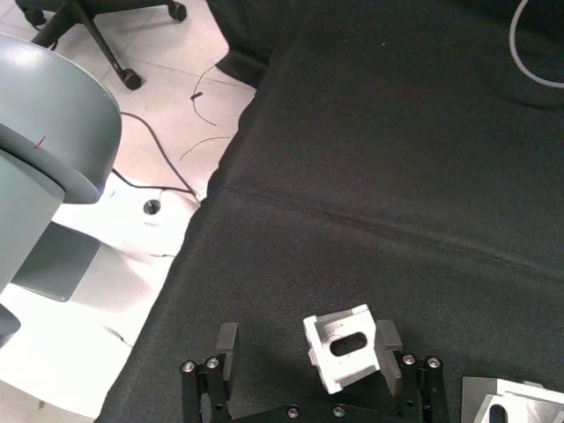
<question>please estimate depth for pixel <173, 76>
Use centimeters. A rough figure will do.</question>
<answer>Approx. 131cm</answer>
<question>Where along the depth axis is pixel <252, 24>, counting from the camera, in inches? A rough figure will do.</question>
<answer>Approx. 42in</answer>
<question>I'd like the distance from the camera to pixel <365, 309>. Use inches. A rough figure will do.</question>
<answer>Approx. 8in</answer>
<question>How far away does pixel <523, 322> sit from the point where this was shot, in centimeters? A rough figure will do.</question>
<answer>Approx. 20cm</answer>
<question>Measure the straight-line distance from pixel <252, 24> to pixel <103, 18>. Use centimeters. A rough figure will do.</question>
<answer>Approx. 82cm</answer>
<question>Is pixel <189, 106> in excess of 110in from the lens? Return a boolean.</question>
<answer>False</answer>
